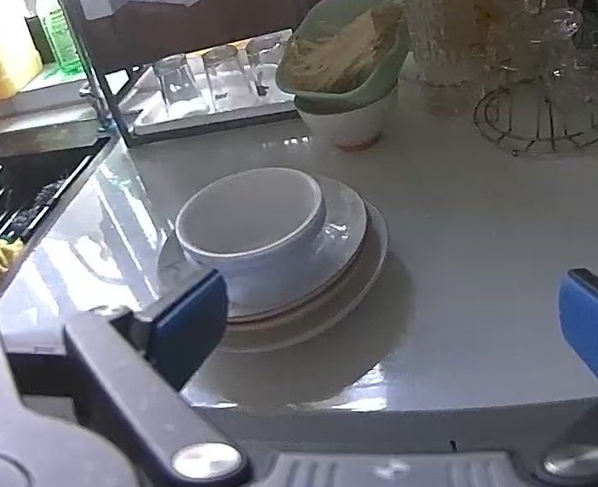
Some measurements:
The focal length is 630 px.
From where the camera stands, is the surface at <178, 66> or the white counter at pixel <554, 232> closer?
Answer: white counter at pixel <554, 232>
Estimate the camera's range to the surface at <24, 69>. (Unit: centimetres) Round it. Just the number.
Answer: 109
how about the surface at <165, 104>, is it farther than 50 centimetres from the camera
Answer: yep
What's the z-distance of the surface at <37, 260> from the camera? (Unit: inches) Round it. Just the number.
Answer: 27
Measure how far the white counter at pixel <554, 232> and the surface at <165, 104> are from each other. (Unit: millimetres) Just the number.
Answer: 594
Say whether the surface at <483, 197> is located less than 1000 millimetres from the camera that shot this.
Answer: yep
